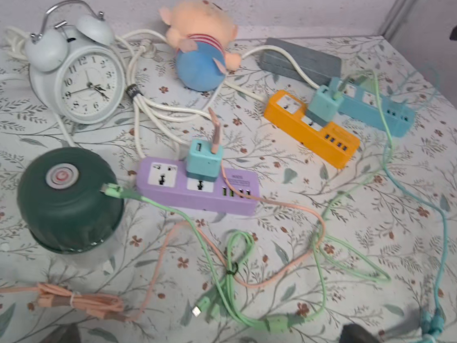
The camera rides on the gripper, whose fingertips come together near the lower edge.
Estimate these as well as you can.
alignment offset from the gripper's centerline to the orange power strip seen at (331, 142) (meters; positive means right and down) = [+0.18, +0.05]
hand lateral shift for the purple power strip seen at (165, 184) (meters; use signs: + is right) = -0.06
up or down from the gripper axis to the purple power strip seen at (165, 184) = down
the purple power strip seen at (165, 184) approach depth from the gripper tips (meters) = 0.24
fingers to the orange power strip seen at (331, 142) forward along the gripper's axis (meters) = 0.35
